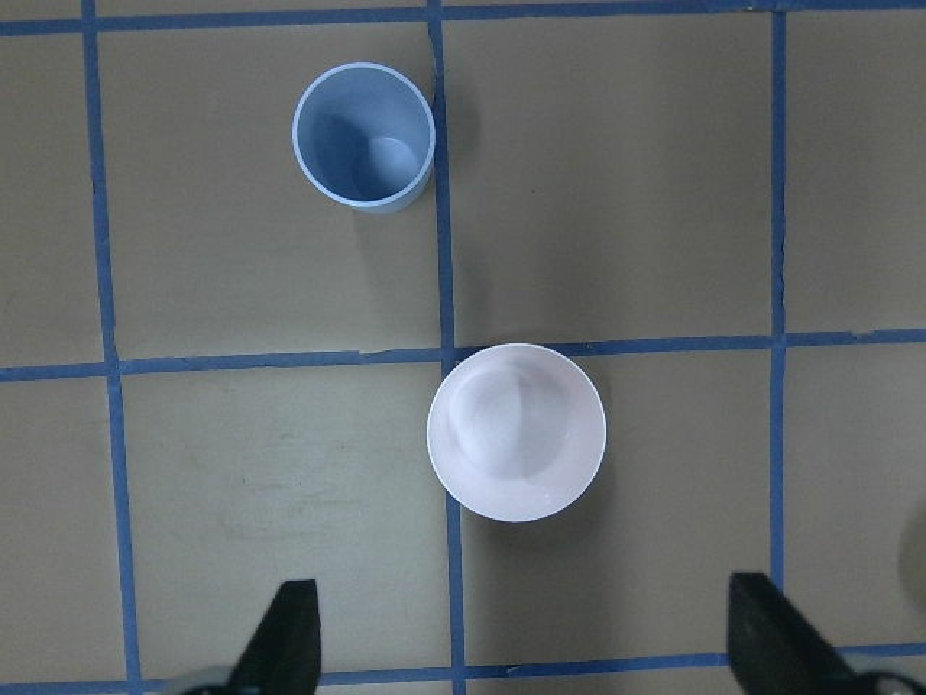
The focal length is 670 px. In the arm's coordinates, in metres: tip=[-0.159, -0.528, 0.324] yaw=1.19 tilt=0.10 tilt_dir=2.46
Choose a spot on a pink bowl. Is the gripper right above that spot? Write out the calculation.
Pink bowl: at (517, 430)
Spot straight below the gripper: (475, 421)
Offset right in the image ~ 0.030 m
Offset up in the image ~ -0.008 m
Image right, in the arm's axes = (cos(yaw), sin(yaw)) = (cos(1.19), sin(1.19)) = (0.372, 0.928)
Image up, in the arm's axes = (-sin(yaw), cos(yaw)) = (-0.928, 0.372)
Move = offset right * image right + offset up * image up = 0.030 * (0.372, 0.928) + (-0.008) * (-0.928, 0.372) = (0.019, 0.025) m
New position = tip + move = (-0.159, -0.528) + (0.019, 0.025) = (-0.140, -0.503) m
Length of the move = sqrt(0.019**2 + 0.025**2) = 0.031 m
Lined up (within 0.02 m)? 0.031 >= 0.02, so no
